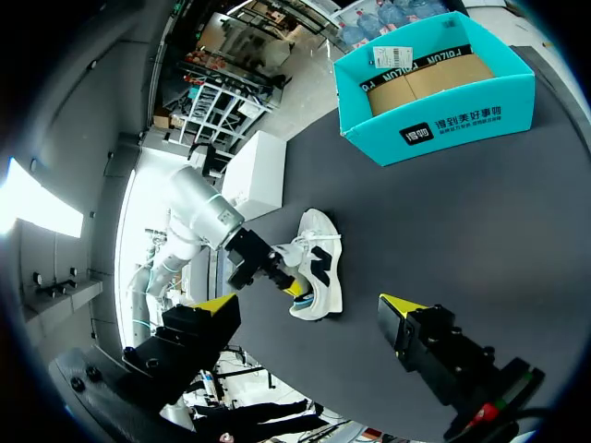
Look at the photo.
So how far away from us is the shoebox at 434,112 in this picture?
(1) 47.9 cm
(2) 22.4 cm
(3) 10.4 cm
(2)

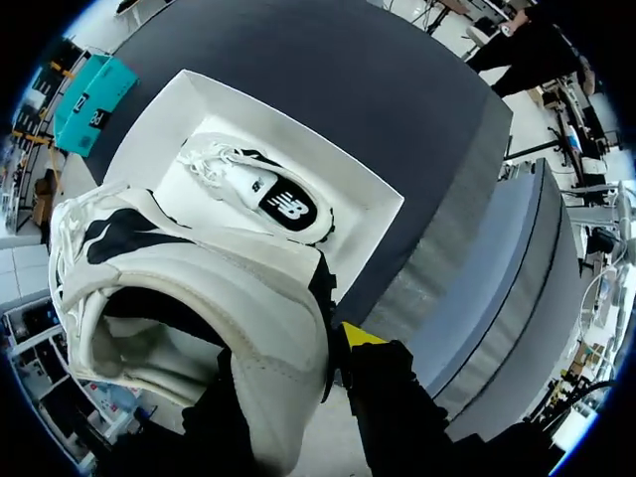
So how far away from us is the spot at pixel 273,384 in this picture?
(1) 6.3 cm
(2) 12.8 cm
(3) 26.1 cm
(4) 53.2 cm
(1)

